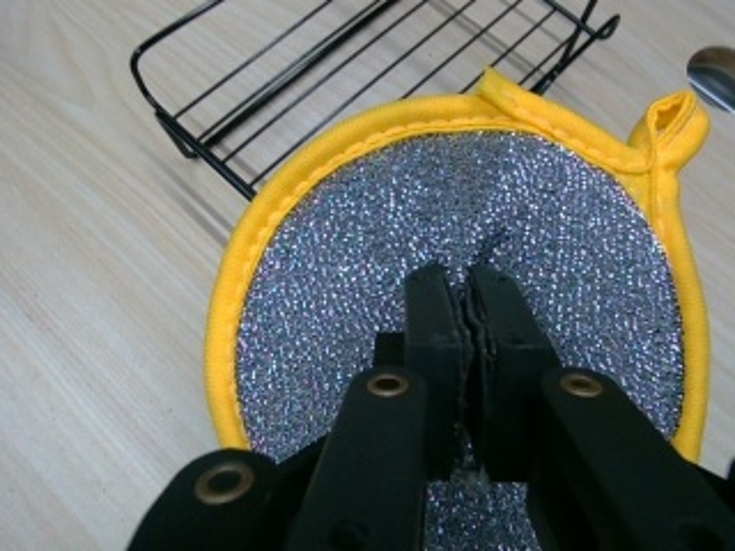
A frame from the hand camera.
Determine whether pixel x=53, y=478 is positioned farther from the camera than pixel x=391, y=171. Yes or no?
yes
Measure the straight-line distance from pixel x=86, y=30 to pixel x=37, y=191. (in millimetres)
approximately 105 millimetres
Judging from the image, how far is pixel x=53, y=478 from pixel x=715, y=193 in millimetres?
approximately 359 millimetres
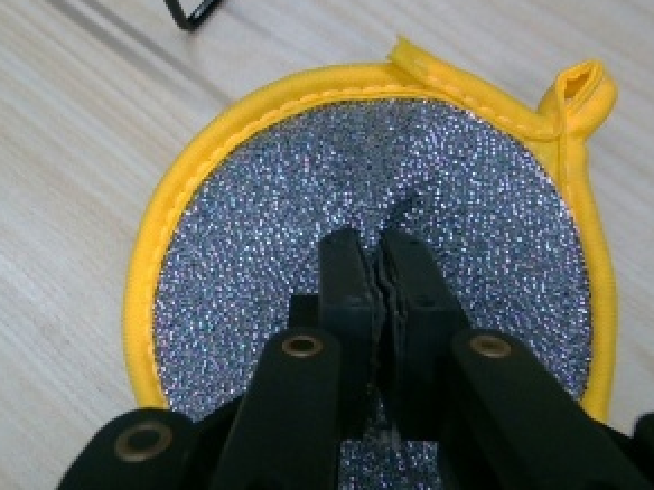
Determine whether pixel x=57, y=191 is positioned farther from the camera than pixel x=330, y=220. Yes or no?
yes
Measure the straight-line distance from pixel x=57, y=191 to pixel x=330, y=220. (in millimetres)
approximately 105 millimetres
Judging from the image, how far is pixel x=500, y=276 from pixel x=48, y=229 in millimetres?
approximately 143 millimetres
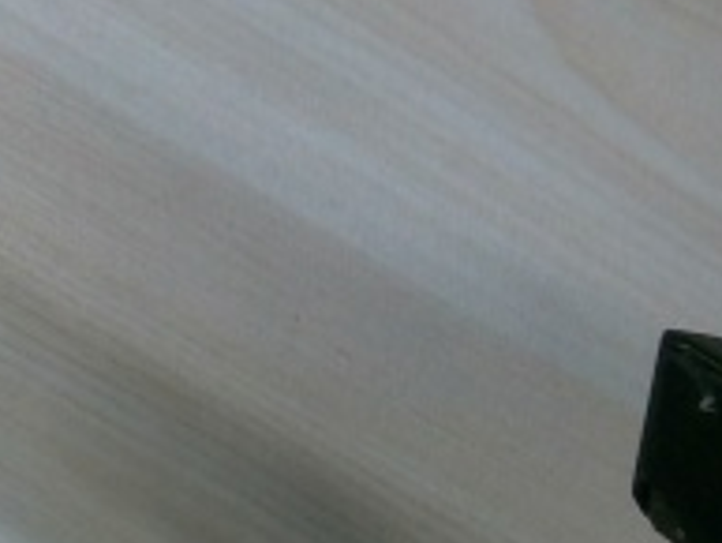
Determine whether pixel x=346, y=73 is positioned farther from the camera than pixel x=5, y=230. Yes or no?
yes
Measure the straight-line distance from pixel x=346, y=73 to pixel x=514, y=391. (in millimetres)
approximately 68 millimetres
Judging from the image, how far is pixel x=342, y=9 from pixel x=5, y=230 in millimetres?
approximately 79 millimetres
